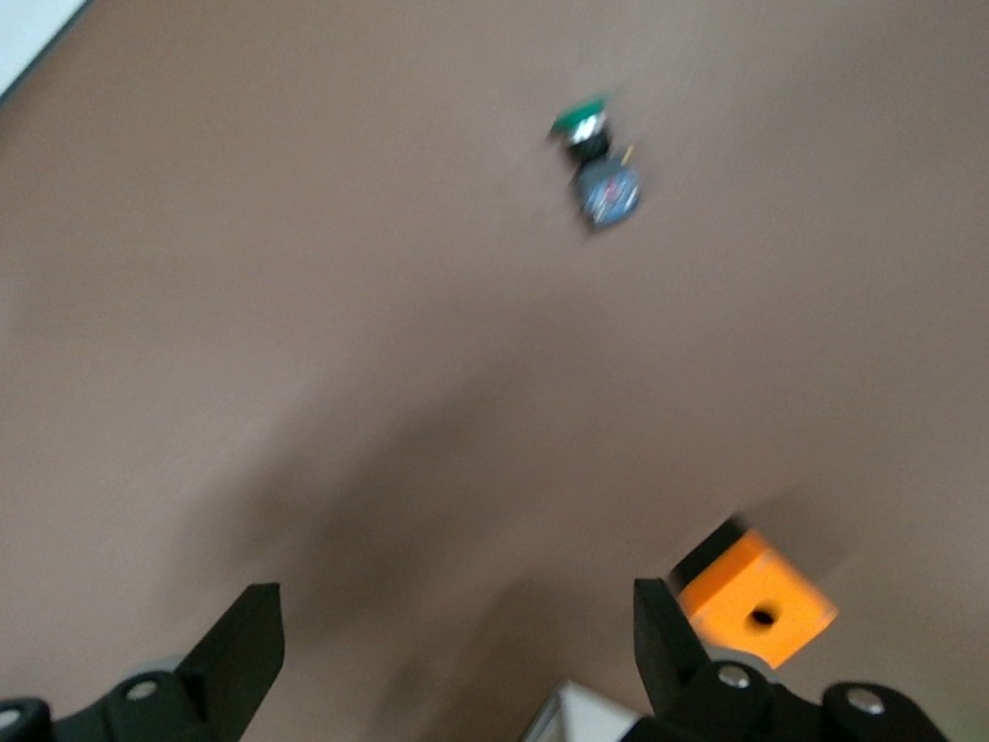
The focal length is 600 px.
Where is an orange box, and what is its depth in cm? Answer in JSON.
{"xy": [750, 603], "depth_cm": 43.3}
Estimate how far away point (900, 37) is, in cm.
39.9
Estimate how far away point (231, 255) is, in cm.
44.8
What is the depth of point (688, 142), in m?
0.419
